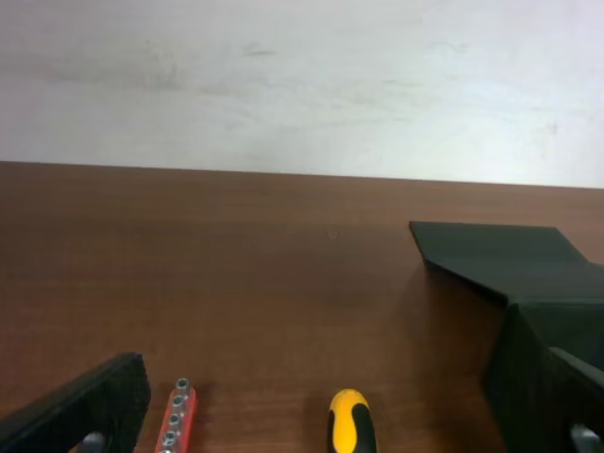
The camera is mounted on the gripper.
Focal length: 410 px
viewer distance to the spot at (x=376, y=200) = 56.9 centimetres.
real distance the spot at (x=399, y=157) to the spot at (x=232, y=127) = 25.4 centimetres.
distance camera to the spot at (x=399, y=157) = 62.5 centimetres.
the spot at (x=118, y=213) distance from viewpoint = 50.6 centimetres.
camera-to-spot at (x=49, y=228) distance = 46.9 centimetres.
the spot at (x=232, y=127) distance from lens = 60.0 centimetres.
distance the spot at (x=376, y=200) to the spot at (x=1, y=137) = 52.3 centimetres.
